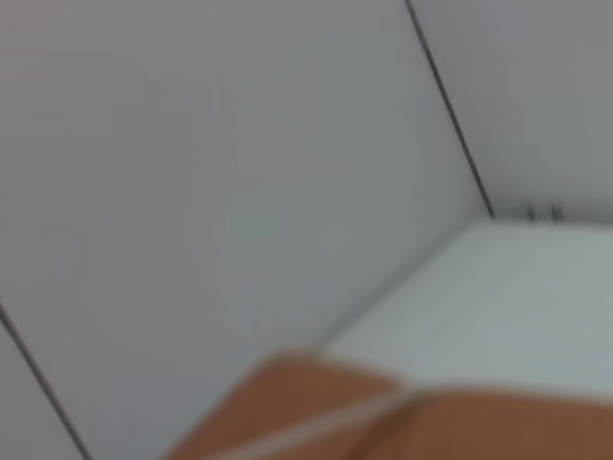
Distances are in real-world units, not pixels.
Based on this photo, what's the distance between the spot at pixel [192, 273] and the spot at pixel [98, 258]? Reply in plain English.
Somewhere around 0.076 meters.

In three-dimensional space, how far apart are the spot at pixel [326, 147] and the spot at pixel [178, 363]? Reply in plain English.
~0.205 meters

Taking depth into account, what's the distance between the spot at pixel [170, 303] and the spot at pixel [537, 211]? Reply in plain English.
That's roughly 0.311 meters.

